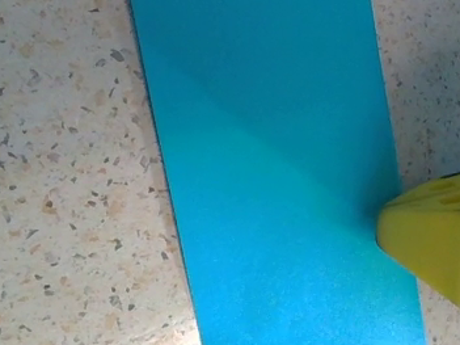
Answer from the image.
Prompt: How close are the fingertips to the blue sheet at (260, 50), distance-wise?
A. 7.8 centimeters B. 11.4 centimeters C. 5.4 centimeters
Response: B. 11.4 centimeters

